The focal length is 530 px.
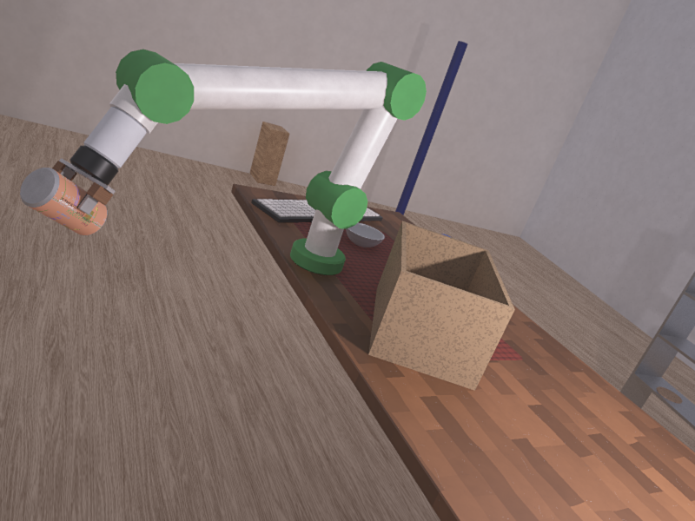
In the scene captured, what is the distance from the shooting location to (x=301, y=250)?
1188mm

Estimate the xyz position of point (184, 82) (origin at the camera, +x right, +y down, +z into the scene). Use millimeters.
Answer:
(-264, -288, 861)

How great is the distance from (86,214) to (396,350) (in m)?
0.560

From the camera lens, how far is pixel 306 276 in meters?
1.157

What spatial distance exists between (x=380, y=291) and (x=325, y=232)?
0.187 metres

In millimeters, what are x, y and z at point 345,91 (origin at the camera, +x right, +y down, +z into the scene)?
(-4, -328, 1031)

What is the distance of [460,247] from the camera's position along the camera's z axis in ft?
3.802

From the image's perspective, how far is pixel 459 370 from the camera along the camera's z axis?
934mm

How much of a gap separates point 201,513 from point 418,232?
948 mm

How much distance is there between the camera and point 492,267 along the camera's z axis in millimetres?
1062

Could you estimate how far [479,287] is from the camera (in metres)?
1.100

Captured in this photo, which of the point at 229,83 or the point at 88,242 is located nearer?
the point at 229,83

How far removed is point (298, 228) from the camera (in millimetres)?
1413

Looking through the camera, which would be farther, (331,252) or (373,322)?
(331,252)

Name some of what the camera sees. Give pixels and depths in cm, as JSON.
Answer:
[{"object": "can", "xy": [61, 201], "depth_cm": 79.7}, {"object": "bowl", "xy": [366, 233], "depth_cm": 149.7}]

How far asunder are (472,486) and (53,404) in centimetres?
137.0

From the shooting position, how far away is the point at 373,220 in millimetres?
1689

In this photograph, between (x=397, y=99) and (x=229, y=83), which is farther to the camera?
(x=397, y=99)
